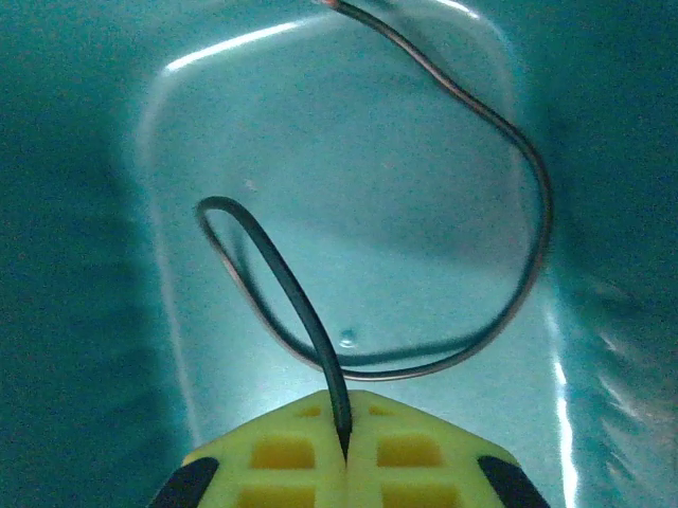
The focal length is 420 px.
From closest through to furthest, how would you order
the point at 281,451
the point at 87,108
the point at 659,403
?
the point at 281,451
the point at 659,403
the point at 87,108

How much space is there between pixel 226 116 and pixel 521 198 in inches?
3.98

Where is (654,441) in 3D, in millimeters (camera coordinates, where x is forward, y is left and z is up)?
(99, -76, -44)

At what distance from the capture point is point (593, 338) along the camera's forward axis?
0.12m

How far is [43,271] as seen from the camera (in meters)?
0.11

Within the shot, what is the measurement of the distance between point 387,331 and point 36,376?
101mm

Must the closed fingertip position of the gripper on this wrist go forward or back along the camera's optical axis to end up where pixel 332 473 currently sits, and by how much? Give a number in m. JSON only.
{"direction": "back", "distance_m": 0.034}

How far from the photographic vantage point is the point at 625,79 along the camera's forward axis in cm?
8.7

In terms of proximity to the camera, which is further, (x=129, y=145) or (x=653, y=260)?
(x=129, y=145)

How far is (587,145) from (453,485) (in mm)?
91

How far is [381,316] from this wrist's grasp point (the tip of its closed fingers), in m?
0.05

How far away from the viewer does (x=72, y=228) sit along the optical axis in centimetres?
12.4

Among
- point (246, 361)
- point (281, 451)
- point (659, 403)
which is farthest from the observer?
point (246, 361)

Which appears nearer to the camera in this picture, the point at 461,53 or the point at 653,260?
the point at 653,260

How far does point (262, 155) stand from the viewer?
14.2 cm

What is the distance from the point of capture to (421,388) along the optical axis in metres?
0.14

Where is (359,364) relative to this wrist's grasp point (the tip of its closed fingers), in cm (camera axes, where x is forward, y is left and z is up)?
(4.9, -0.5, -0.2)

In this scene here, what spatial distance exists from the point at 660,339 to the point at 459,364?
2.28 inches

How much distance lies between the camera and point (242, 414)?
0.492 ft

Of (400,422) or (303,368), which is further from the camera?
(303,368)

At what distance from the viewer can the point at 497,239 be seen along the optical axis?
0.429ft

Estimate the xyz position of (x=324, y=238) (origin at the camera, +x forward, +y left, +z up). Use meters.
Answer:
(0.141, 0.005, 0.007)

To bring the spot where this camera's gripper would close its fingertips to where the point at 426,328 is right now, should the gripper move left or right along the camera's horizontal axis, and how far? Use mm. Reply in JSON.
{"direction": "right", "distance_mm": 27}

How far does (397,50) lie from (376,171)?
39mm

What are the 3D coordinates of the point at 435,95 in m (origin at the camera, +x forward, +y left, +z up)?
(0.131, -0.030, 0.051)

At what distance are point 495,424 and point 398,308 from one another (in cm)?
4.9

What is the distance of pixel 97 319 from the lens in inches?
5.06
